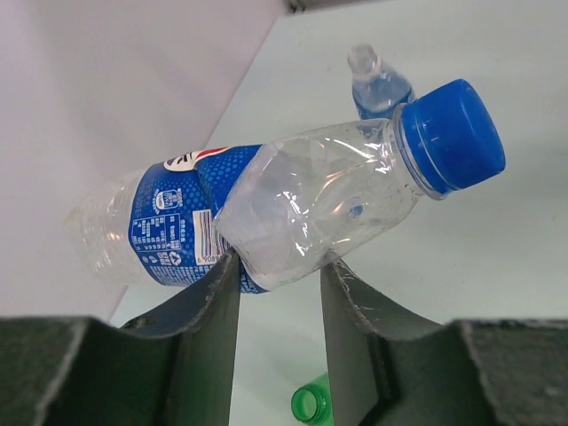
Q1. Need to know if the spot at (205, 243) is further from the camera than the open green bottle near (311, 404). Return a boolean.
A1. False

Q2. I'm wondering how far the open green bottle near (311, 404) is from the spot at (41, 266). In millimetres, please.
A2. 547

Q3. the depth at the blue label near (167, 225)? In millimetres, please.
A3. 167

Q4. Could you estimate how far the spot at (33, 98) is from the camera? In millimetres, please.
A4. 533

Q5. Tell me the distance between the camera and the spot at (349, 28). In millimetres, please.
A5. 693

